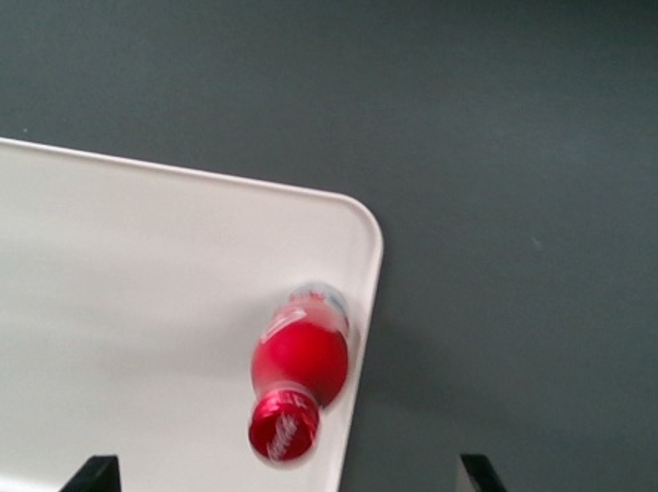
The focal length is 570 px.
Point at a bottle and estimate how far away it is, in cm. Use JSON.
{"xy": [300, 356], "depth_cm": 27.6}
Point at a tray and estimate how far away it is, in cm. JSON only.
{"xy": [53, 306], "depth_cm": 41.0}
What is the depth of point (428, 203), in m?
0.392
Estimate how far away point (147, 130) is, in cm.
38.8
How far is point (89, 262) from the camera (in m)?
0.403
